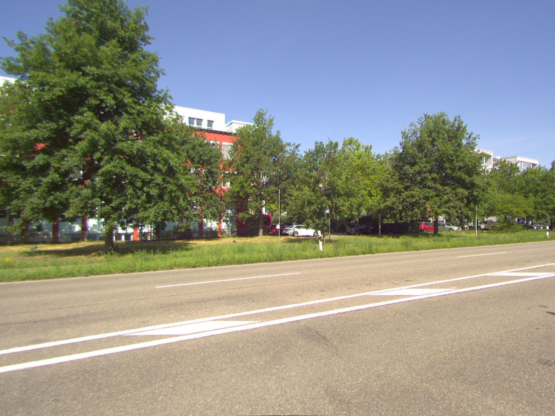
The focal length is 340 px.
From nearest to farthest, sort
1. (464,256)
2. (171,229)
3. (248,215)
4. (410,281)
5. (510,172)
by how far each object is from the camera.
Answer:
(410,281)
(464,256)
(171,229)
(248,215)
(510,172)

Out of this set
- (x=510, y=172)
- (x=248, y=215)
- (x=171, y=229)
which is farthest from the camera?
(x=510, y=172)

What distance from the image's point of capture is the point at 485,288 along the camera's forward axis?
674cm

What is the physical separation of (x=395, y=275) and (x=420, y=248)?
10.1 meters

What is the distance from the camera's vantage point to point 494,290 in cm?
660

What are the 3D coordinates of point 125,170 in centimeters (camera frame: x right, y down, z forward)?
(-686, -163, 1554)

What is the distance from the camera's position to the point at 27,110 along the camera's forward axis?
15437 mm

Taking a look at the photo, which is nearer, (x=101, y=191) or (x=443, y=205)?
(x=101, y=191)

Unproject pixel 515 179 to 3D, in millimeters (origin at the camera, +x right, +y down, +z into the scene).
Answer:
(39518, -4575, 55967)

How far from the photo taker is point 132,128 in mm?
17054

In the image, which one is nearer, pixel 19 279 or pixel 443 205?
pixel 19 279

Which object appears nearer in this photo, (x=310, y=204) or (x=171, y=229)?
(x=310, y=204)

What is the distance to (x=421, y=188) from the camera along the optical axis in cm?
3136

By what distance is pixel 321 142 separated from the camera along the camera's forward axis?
1037 inches

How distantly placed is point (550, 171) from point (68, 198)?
195 feet

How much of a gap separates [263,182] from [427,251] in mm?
27807

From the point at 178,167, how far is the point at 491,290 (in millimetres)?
15397

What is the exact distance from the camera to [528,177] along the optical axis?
51.4 meters

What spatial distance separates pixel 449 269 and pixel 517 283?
2.05 meters

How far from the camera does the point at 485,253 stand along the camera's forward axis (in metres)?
13.8

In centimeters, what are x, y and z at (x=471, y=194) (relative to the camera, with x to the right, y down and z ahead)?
(1750, -116, 3053)

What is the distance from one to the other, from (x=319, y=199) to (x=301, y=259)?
483 inches

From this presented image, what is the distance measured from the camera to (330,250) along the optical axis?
15.1 meters
